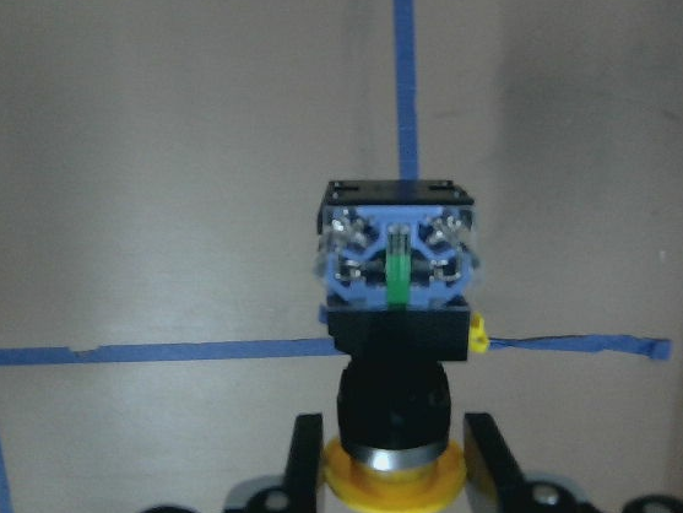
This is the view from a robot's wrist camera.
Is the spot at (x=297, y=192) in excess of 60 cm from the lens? nope
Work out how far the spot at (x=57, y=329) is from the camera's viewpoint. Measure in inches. 12.3 in.
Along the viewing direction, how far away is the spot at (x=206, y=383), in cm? Roughly 31.5 cm from the viewpoint.
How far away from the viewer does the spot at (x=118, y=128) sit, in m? It's roughly 0.289 m from the lens.
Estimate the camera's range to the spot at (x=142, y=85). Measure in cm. Approximately 28.4 cm.
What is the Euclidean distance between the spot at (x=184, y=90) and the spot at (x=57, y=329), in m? Close to 0.147 m.
